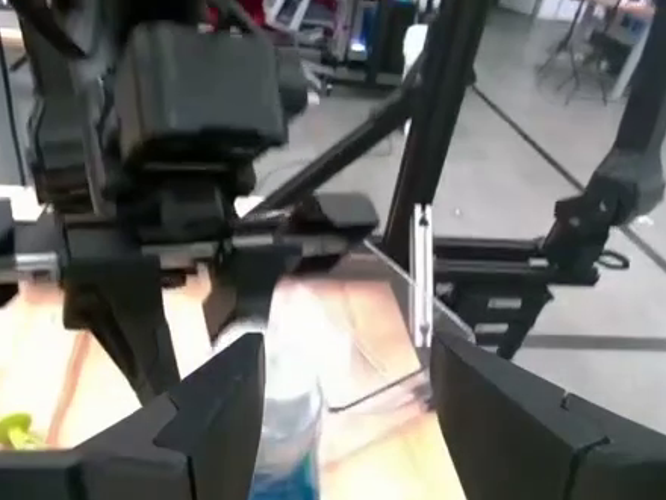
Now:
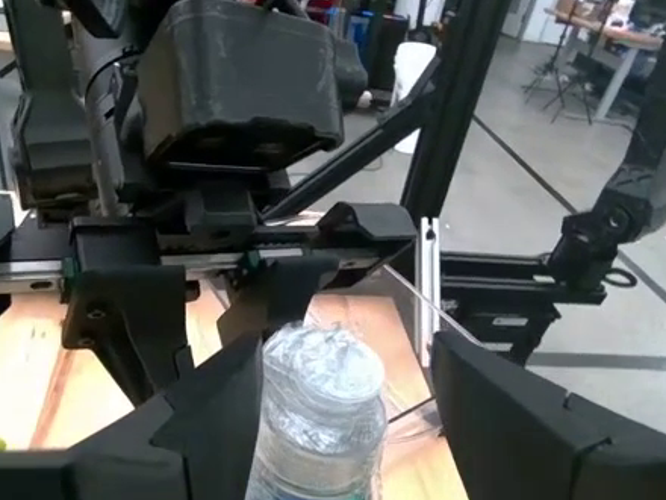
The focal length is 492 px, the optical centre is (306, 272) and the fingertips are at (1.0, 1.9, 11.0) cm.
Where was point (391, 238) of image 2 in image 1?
[354, 225]
